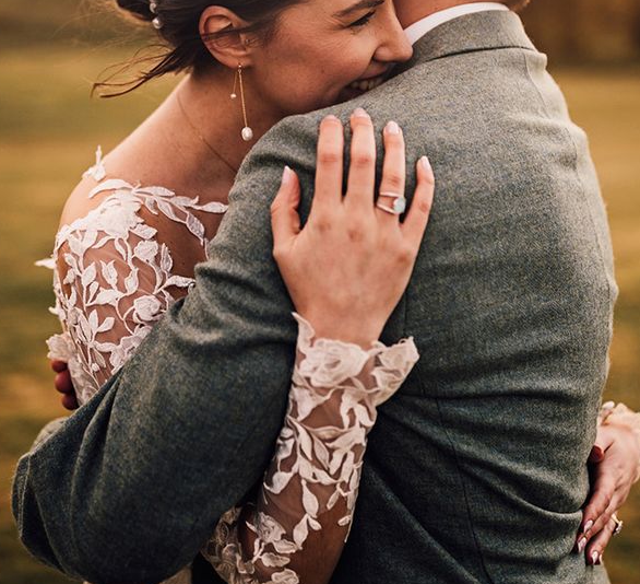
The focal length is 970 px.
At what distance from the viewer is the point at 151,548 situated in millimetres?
1584

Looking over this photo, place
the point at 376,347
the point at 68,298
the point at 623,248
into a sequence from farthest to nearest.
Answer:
the point at 623,248 → the point at 68,298 → the point at 376,347

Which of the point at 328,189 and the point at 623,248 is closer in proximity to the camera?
the point at 328,189

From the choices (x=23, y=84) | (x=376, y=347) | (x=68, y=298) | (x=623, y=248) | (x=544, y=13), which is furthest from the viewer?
(x=544, y=13)

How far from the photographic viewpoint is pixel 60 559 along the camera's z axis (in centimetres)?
175

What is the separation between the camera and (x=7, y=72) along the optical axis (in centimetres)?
2727

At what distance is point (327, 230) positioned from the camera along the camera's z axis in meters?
1.57

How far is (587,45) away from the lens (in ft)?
131

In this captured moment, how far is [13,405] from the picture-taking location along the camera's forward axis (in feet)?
22.8

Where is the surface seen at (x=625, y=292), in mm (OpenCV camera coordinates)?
(2961, 5, 9333)

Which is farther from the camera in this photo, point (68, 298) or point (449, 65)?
point (68, 298)

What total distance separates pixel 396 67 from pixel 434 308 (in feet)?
2.03

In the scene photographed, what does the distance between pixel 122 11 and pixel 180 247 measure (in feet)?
1.98

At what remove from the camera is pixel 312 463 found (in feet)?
5.23

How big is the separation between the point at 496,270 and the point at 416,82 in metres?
0.37

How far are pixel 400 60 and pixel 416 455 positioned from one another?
30.5 inches

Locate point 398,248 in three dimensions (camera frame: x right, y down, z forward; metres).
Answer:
(0.12, -0.07, 1.54)

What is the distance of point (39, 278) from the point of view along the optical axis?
996 cm

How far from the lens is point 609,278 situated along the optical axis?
1811 millimetres

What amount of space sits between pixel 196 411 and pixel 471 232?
0.52m

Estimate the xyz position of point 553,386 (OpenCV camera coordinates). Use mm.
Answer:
(406, 165, 1680)

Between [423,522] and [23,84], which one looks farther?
[23,84]

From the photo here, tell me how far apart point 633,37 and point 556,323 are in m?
42.2
